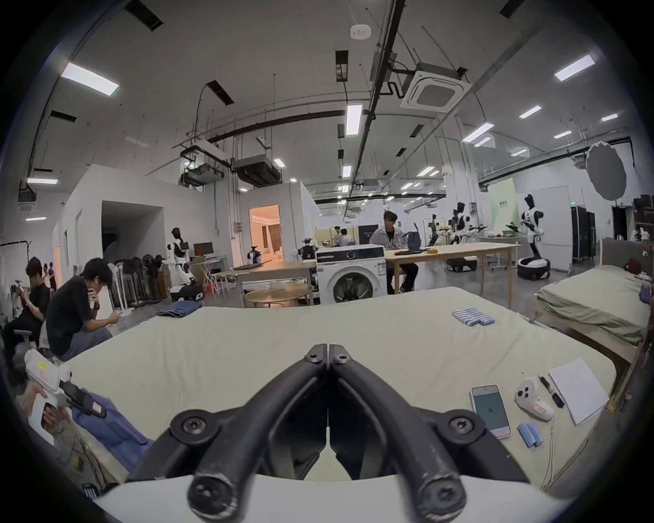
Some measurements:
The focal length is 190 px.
How much distance separates the camera from pixel (478, 310)?
It's about 2.3 feet away.
camera to pixel (291, 112) distance pls
About 16.1 feet from the camera.
If you measured from the camera, would pixel (489, 290) or pixel (433, 285) be closer?
The nearer one is pixel (489, 290).
Say the depth of pixel (355, 266).
Looks like 5.3 feet.
Calculate the distance from pixel (355, 266) to pixel (489, 290).
Looks like 7.9 feet.
Is distance camera to pixel (243, 120) smaller than 40 feet?
yes
What's the depth to pixel (195, 234)?
Somewhere near 16.3 feet.
